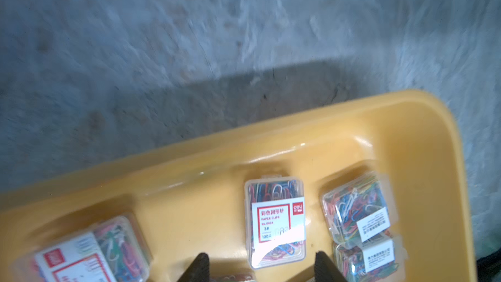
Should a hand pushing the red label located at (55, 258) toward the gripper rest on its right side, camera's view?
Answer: No
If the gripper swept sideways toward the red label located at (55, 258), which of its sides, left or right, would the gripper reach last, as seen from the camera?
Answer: Left
